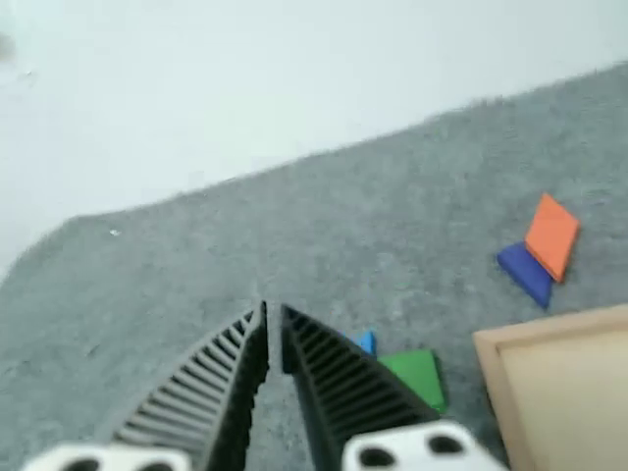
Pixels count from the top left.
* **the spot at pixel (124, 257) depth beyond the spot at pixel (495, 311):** 179 mm
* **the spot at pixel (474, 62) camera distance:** 446 mm
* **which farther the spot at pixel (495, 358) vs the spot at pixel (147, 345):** the spot at pixel (147, 345)
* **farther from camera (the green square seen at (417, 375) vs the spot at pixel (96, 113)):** the spot at pixel (96, 113)
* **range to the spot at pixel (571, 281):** 271 mm
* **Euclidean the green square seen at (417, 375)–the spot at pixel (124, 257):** 327 mm
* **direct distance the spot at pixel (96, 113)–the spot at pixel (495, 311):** 472 mm
